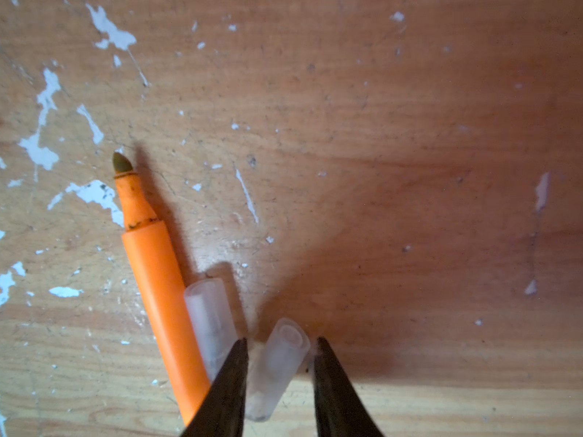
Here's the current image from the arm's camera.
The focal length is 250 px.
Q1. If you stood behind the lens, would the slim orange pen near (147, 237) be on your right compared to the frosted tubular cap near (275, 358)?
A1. no

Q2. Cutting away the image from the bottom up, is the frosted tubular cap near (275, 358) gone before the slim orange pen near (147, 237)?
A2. yes

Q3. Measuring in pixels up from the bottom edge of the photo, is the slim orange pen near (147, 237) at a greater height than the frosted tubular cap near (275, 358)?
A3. yes

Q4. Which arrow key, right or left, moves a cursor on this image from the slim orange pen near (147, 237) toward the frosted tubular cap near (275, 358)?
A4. right

